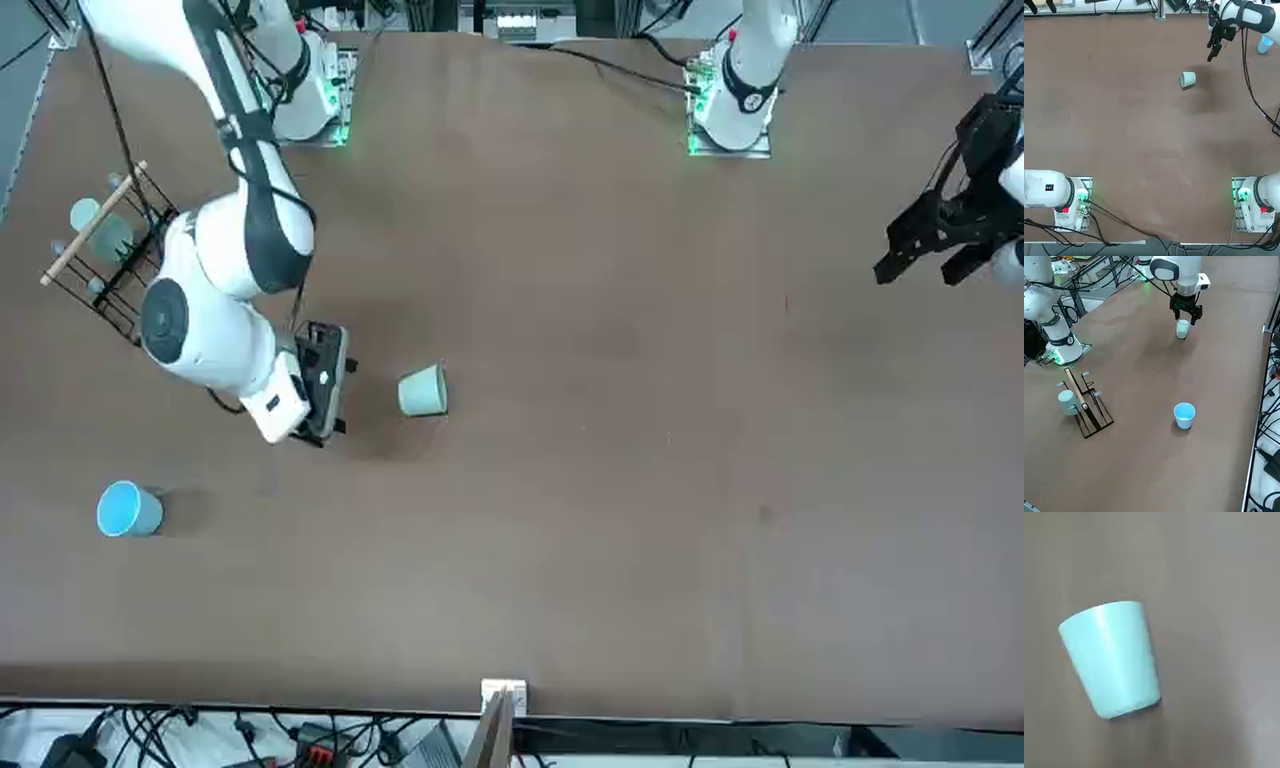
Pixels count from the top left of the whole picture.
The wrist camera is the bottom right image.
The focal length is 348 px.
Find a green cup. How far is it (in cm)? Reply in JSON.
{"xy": [1112, 660], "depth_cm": 27.2}
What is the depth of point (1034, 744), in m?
0.334
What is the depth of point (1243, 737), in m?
0.304
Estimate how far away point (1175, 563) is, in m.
0.330
